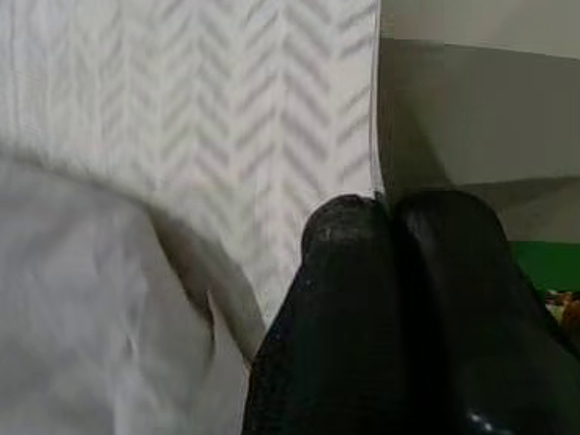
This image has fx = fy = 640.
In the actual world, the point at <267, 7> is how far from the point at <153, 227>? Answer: 13 cm.
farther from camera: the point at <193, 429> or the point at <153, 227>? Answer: The point at <153, 227>.
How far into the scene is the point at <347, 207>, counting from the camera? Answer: 9 cm.
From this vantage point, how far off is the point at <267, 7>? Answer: 29 cm.
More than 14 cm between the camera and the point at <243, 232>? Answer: Yes.
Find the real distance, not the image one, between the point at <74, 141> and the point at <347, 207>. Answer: 38 cm.
